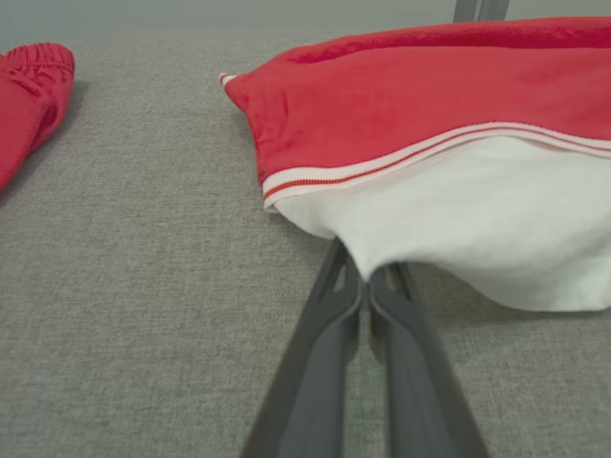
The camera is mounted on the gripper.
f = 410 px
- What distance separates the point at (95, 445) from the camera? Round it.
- The point at (95, 445) sits about 12 centimeters away.
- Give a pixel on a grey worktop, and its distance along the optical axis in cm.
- (110, 306), 15 centimeters
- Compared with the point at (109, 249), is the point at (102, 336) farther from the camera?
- no
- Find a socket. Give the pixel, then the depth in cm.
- I don't see any socket in this image.
